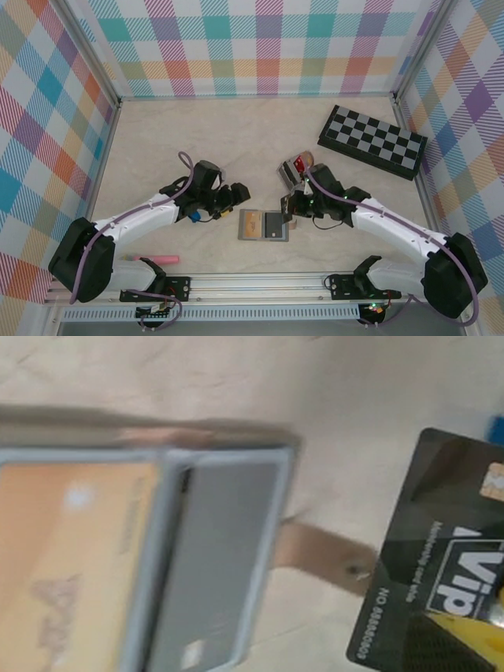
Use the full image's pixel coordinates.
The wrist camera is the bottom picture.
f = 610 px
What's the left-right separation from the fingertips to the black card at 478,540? Right 0.098 m
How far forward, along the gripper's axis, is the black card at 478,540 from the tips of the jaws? 0.087 m
